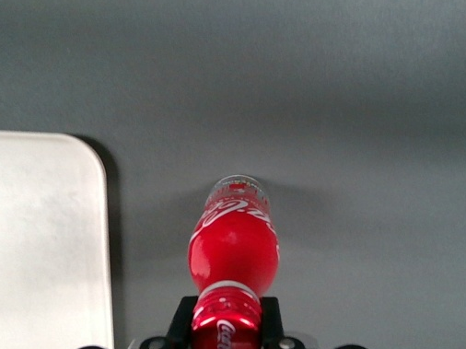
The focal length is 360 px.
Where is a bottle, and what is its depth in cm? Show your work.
Location: (234, 257)
Opposite edges: (191, 276), (275, 272)
Size in pixels = sqrt((275 - 191)^2 + (276 - 272)^2) = 84 px
Physical size: about 4.2 cm
Distance = focal length * physical size / size in pixels = 360 * 4.2 / 84 = 18.0 cm
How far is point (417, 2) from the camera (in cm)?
26.2
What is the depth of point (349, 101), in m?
0.278
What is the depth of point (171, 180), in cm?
28.8
